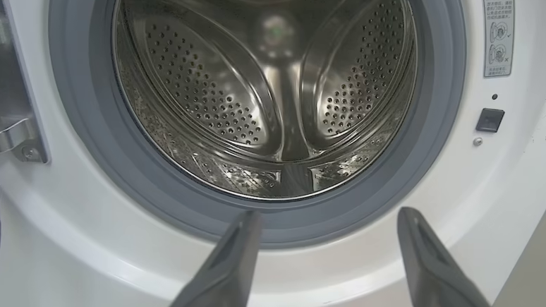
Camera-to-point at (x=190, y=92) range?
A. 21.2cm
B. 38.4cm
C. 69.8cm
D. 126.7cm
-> C
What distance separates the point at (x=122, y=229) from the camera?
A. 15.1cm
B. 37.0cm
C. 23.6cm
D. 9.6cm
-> B
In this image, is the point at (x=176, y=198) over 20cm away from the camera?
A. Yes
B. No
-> A
